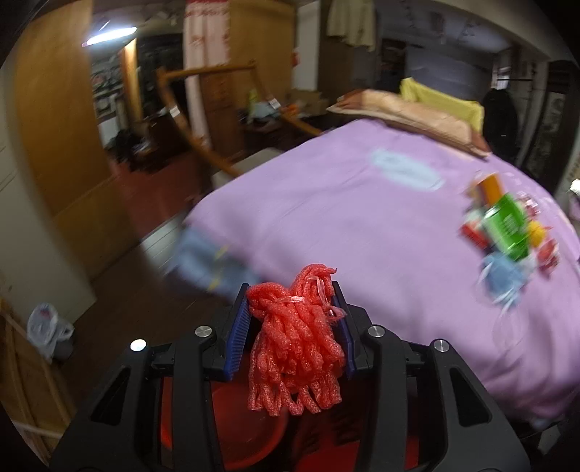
I'm wondering how far the purple bed cover located at [344, 218] is from the surface at [307, 350].
18.0 centimetres

Camera distance of the purple bed cover located at [344, 218]?
23.8 centimetres

what is distance of the surface at [309, 338] to the camera
8.0 centimetres

How far off is the surface at [135, 174] from whoever took this picture?
244.0 centimetres

Which is nearer to us in this shot, the surface at [307, 350] or the surface at [411, 73]?
The surface at [307, 350]

What's the range from the camera to the surface at [262, 352]?
7.9 centimetres

Tell me if the surface at [299, 103] is nearer to the camera than 110 centimetres. Answer yes or no.
No

